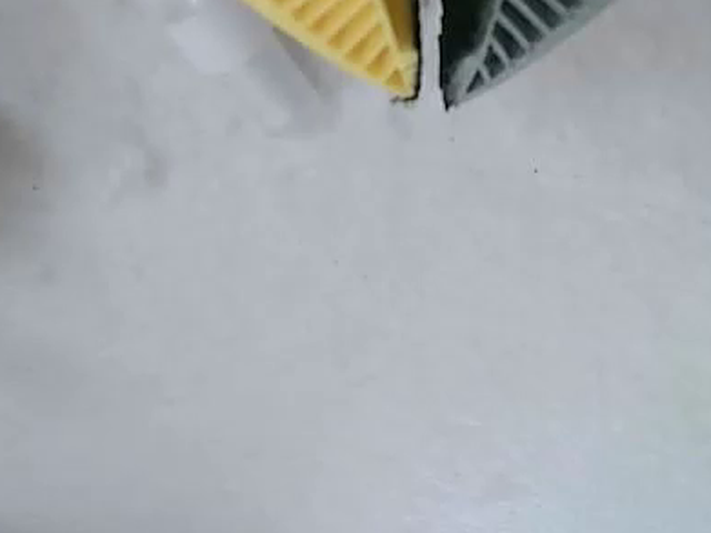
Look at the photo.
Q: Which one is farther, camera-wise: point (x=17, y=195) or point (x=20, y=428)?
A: point (x=20, y=428)
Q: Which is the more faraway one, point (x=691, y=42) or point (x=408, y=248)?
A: point (x=408, y=248)
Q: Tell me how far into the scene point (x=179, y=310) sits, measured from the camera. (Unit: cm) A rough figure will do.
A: 25
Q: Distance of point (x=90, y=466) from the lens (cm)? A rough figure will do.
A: 30
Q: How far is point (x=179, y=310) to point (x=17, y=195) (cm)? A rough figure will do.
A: 5
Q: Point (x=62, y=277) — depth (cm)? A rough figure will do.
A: 24
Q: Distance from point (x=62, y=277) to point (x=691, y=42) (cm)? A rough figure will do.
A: 18
